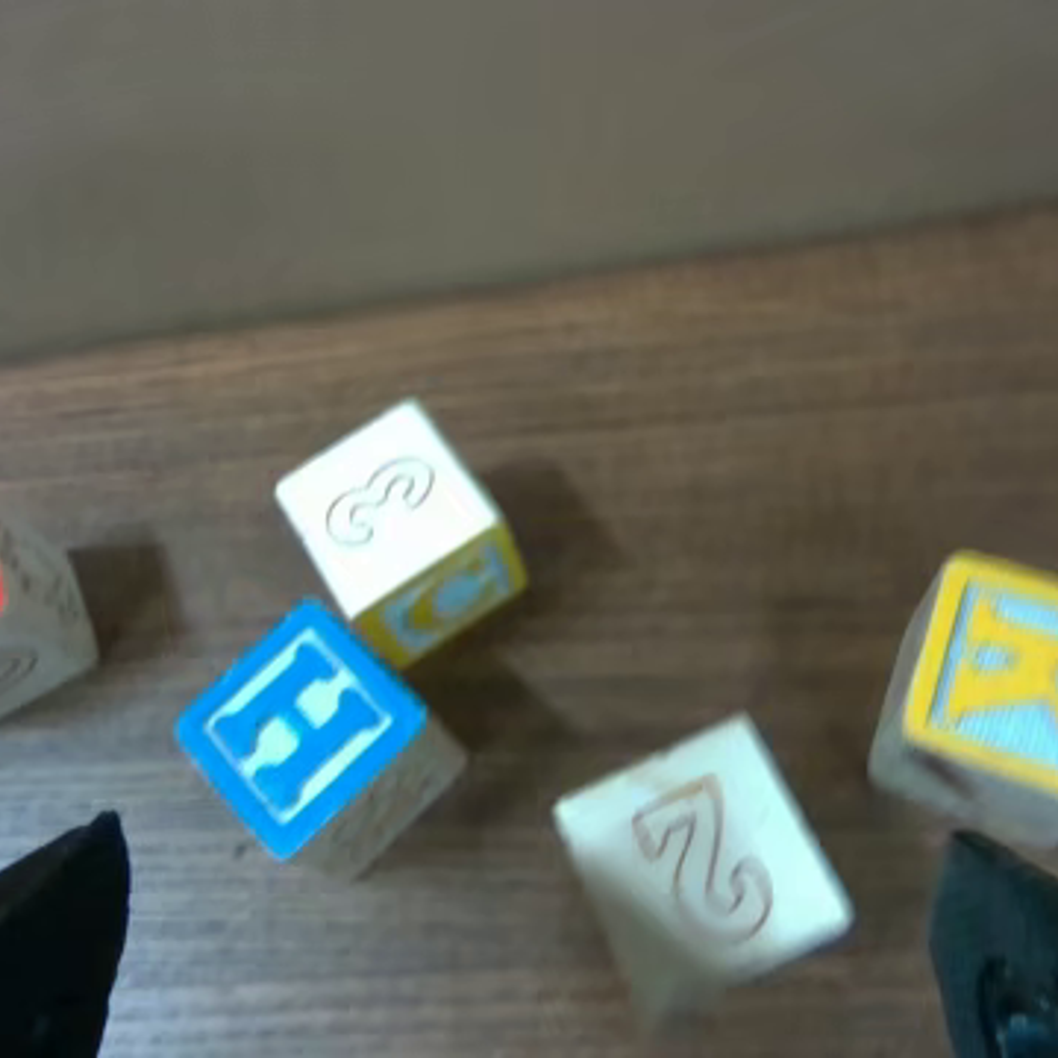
Need depth of the blue-lettered cube @ 324,753 from the camera. Answer in m. Roughly is fine. Return JSON.
=> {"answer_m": 0.14}
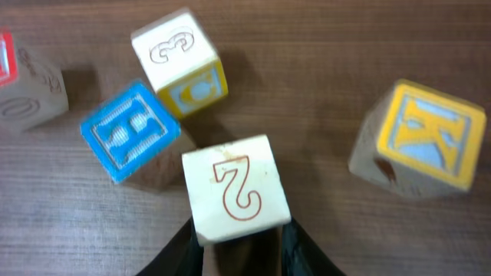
Need depth of the blue-lettered cube @ 136,138 from the camera. Answer in m. Roughly is fine. Return JSON.
=> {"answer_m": 0.09}
